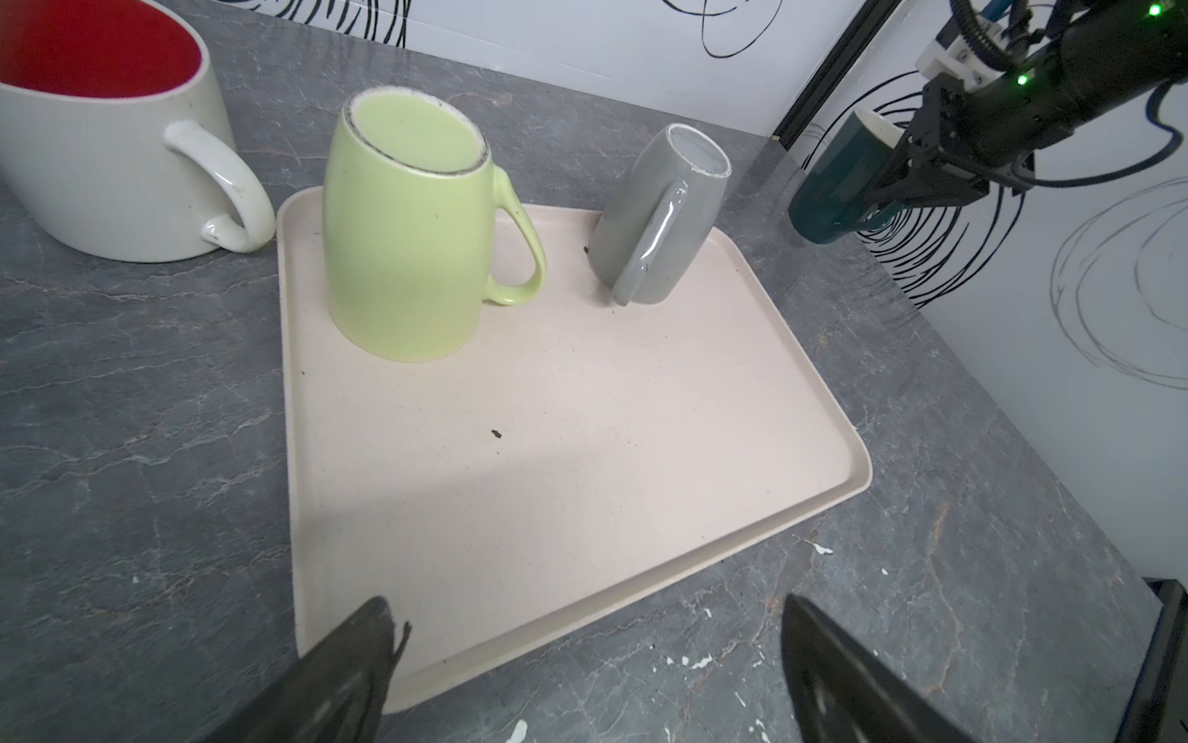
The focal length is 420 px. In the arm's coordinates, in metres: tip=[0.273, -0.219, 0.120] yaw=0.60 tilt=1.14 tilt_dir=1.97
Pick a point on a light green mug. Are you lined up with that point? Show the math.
Light green mug: at (414, 194)
Going straight down, the gripper lands at: (489, 653)
Offset right in the image ≈ -0.069 m
Offset up in the image ≈ 0.139 m
Image right, in the arm's axes = (cos(yaw), sin(yaw)) = (cos(0.60), sin(0.60)) = (0.825, 0.565)
Image up, in the arm's axes = (-sin(yaw), cos(yaw)) = (-0.565, 0.825)
Move = offset right * image right + offset up * image up = -0.069 * (0.825, 0.565) + 0.139 * (-0.565, 0.825) = (-0.135, 0.076) m
Goal = tip + move = (0.273, -0.219) + (-0.135, 0.076) = (0.138, -0.143) m
Length of the move = sqrt((-0.135)^2 + 0.076^2) = 0.155 m
Lined up (within 0.02 m)? 0.155 >= 0.02, so no
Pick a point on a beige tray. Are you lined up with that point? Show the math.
Beige tray: at (678, 439)
Going straight down, the gripper lands at: (489, 653)
Offset right in the image ≈ 0.112 m
Offset up in the image ≈ 0.118 m
Image right, in the arm's axes = (cos(yaw), sin(yaw)) = (cos(0.60), sin(0.60)) = (0.825, 0.565)
Image up, in the arm's axes = (-sin(yaw), cos(yaw)) = (-0.565, 0.825)
Move = offset right * image right + offset up * image up = 0.112 * (0.825, 0.565) + 0.118 * (-0.565, 0.825) = (0.026, 0.161) m
Goal = tip + move = (0.273, -0.219) + (0.026, 0.161) = (0.299, -0.058) m
Length of the move = sqrt(0.026^2 + 0.161^2) = 0.163 m
Lined up (within 0.02 m)? 0.163 >= 0.02, so no
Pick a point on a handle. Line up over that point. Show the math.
Handle: at (187, 137)
Going straight down, the gripper lands at: (489, 653)
Offset right in the image ≈ -0.163 m
Offset up in the image ≈ 0.164 m
Image right, in the arm's axes = (cos(yaw), sin(yaw)) = (cos(0.60), sin(0.60)) = (0.825, 0.565)
Image up, in the arm's axes = (-sin(yaw), cos(yaw)) = (-0.565, 0.825)
Move = offset right * image right + offset up * image up = -0.163 * (0.825, 0.565) + 0.164 * (-0.565, 0.825) = (-0.227, 0.043) m
Goal = tip + move = (0.273, -0.219) + (-0.227, 0.043) = (0.046, -0.176) m
Length of the move = sqrt((-0.227)^2 + 0.043^2) = 0.231 m
Lined up already (within 0.02 m)? 0.231 >= 0.02, so no
